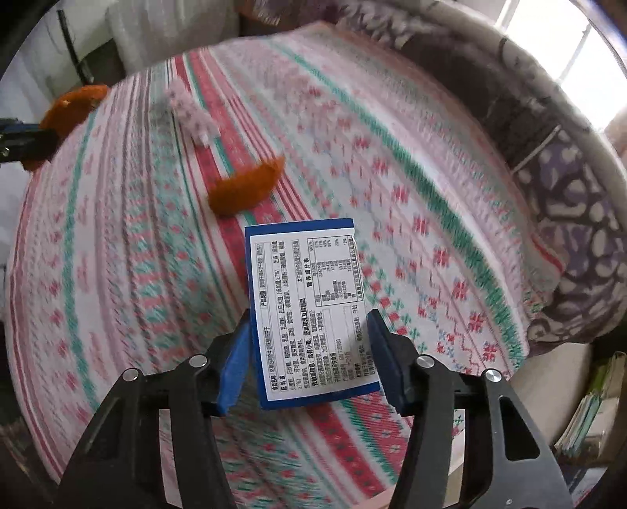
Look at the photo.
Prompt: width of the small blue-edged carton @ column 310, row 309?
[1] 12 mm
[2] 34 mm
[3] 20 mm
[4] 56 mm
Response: 4

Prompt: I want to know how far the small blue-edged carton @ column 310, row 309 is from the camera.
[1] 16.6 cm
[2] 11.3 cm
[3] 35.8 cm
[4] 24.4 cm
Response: 2

